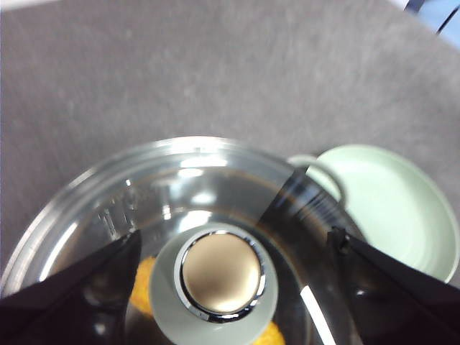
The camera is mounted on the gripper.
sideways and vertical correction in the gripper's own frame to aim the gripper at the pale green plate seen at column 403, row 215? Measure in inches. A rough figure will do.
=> 9 inches right, 5 inches down.
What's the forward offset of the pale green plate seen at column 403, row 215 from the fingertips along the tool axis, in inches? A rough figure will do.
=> About 11 inches.
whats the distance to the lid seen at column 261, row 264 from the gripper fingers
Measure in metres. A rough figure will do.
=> About 0.04 metres.
